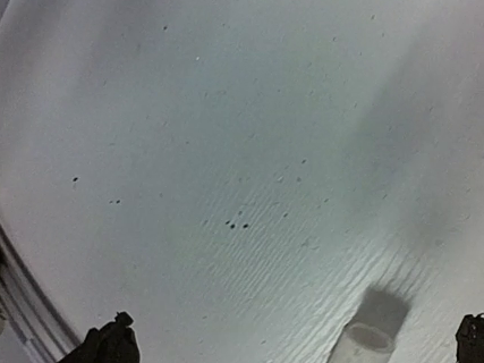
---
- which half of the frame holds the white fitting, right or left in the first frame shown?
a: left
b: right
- b
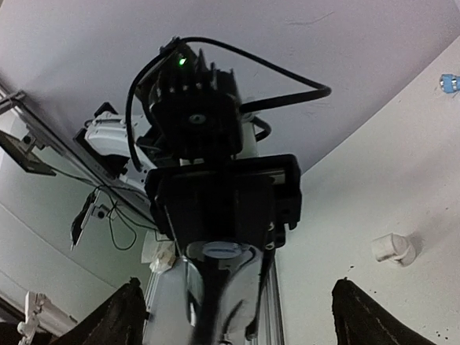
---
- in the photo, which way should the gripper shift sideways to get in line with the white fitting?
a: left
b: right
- b
